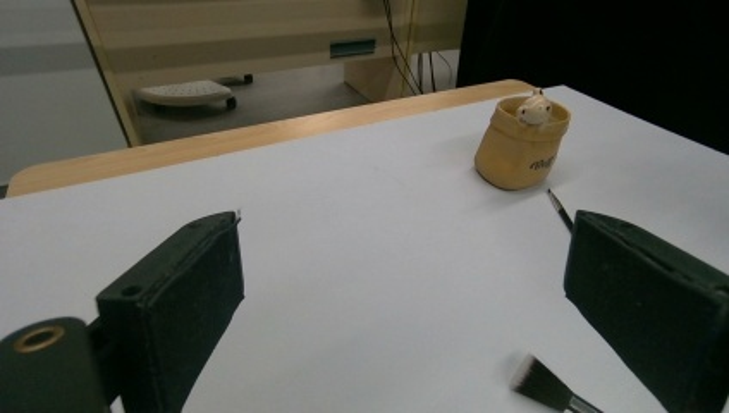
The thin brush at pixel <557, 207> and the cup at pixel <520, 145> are 0.08 meters apart.
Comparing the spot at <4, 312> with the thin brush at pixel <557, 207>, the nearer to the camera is the spot at <4, 312>.
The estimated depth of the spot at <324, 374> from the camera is 0.23 meters.
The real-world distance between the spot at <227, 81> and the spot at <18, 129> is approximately 1.17 meters.
